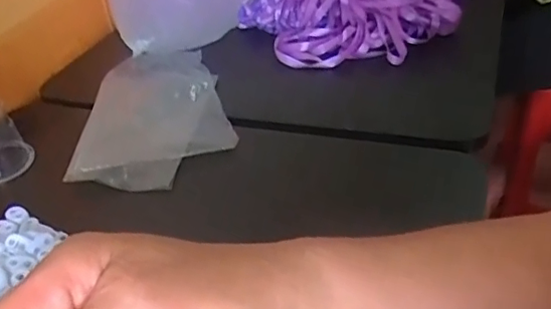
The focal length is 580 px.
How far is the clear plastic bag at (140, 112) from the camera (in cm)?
58.0
